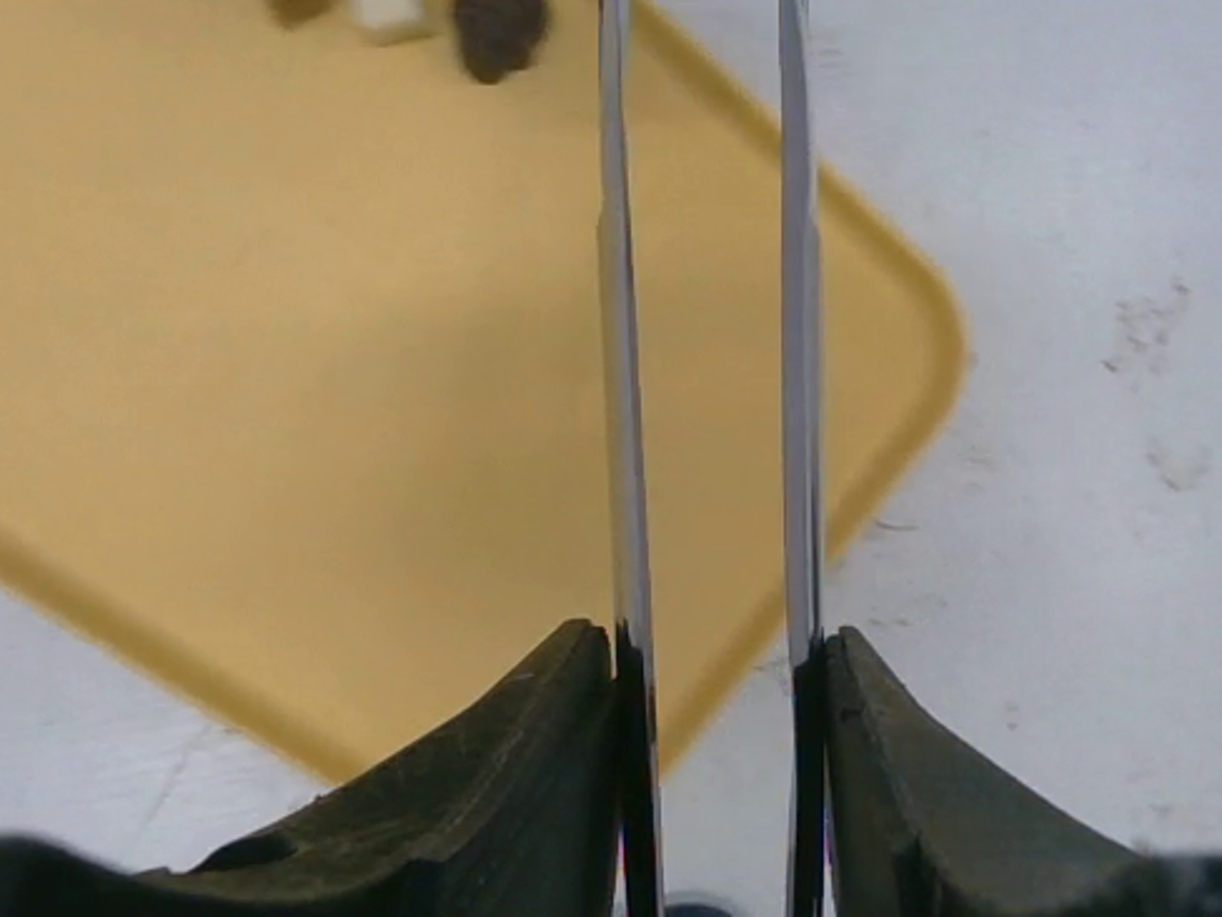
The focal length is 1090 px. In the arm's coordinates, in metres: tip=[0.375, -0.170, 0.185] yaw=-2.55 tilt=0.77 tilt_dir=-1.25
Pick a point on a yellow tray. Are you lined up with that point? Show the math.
Yellow tray: pixel (151, 256)
Spot straight below the gripper: (588, 493)
Error right in the image ~ -0.111 m
Error up in the image ~ 0.065 m
Image right, in the arm's axes = (cos(yaw), sin(yaw)) = (cos(-2.55), sin(-2.55)) = (-0.830, -0.558)
Image up, in the arm's axes = (-sin(yaw), cos(yaw)) = (0.558, -0.830)
Move = error right * image right + error up * image up = -0.111 * (-0.830, -0.558) + 0.065 * (0.558, -0.830) = (0.128, 0.008) m
Goal = tip + move = (0.375, -0.170) + (0.128, 0.008) = (0.503, -0.162) m
Distance to move = sqrt(0.128**2 + 0.008**2) = 0.128 m
Lined up (within 0.02 m)? 0.128 >= 0.02, so no
